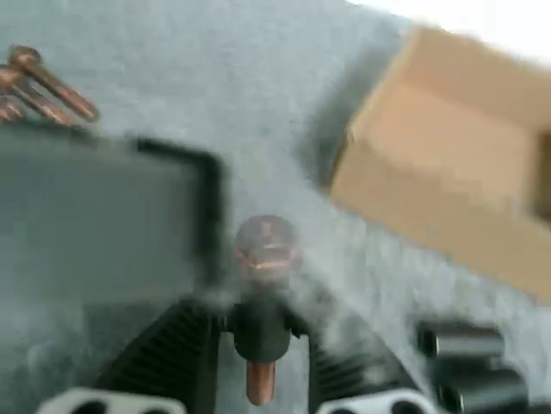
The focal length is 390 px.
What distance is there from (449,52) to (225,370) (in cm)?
26.0

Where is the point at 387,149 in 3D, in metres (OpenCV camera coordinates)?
(0.069, -0.039, 0.263)

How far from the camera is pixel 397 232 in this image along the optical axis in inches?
8.56

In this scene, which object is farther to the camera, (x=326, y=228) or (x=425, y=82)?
(x=425, y=82)

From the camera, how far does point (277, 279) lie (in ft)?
0.330

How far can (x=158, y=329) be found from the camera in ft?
0.300

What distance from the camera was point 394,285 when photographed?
0.201 metres

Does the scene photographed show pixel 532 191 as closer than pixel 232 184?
No

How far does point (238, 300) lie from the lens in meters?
0.104

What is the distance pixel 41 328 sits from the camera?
0.161 m

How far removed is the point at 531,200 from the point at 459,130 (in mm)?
70

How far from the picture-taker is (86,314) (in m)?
0.168

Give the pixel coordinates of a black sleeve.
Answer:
[261, 332]

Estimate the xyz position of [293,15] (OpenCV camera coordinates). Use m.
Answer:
(0.006, -0.176, 0.357)

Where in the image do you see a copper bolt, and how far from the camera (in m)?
(264,245), 0.099 m

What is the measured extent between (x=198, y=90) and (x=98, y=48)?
8.2 cm

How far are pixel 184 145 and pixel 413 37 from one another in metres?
0.183

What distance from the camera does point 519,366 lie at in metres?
0.186

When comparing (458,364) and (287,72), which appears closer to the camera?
(458,364)
